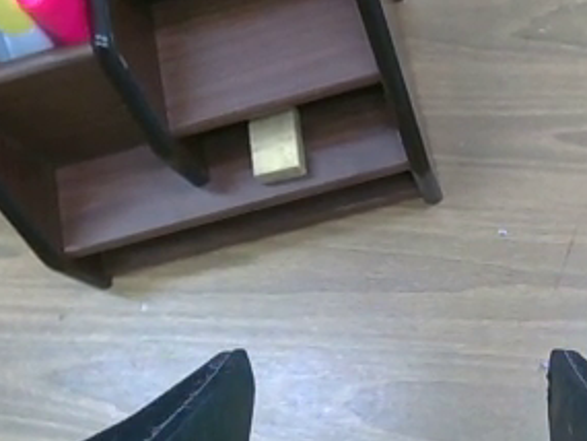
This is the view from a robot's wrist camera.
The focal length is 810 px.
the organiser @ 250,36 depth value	35.8 centimeters
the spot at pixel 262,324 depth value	40.8 centimeters
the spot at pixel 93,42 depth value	32.4 centimeters
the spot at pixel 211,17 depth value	36.6 centimeters
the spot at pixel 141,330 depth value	42.7 centimeters
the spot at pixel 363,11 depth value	31.0 centimeters
